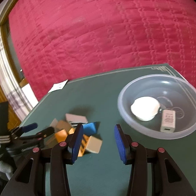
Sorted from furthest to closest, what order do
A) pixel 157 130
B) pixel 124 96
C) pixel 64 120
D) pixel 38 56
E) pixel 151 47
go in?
pixel 38 56 → pixel 151 47 → pixel 64 120 → pixel 124 96 → pixel 157 130

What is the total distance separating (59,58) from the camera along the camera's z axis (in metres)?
0.558

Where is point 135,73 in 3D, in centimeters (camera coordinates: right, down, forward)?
(16.8, -11.3, 39.1)

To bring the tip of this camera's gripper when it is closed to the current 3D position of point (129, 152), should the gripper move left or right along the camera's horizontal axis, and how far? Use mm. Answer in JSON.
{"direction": "right", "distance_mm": 25}

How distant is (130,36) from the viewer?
1.256 feet

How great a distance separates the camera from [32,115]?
0.404m

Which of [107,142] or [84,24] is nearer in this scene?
[107,142]

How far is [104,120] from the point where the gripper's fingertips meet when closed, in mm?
104

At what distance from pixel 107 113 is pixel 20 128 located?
0.252 metres

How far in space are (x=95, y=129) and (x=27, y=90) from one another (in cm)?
192.9

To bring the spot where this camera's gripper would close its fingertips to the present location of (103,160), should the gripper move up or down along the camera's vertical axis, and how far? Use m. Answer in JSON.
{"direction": "down", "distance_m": 0.072}

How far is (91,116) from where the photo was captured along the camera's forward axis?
25.7cm

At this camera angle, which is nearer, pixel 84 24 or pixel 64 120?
pixel 64 120

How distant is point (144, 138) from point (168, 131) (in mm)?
52

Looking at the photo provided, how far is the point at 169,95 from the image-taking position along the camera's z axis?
21.0 centimetres

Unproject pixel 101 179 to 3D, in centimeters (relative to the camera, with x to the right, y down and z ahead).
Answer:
(0.7, 13.5, 11.2)

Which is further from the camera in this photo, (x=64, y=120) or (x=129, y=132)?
(x=64, y=120)

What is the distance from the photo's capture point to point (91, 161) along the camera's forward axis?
146 millimetres

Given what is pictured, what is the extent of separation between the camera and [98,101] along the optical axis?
12.05 inches

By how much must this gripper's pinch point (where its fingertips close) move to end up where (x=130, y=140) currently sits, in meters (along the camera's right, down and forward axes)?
(0.031, -0.001, -0.048)

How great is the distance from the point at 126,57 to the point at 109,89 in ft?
0.814

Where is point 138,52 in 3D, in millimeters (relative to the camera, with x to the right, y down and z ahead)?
(217, -246, 420)

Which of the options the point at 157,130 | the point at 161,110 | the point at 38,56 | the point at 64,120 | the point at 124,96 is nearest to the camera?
the point at 157,130

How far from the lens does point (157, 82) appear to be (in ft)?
0.815

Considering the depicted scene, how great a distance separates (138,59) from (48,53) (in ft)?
1.968

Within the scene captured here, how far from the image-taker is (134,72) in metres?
0.398

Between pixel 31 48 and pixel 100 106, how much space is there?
78.3 centimetres
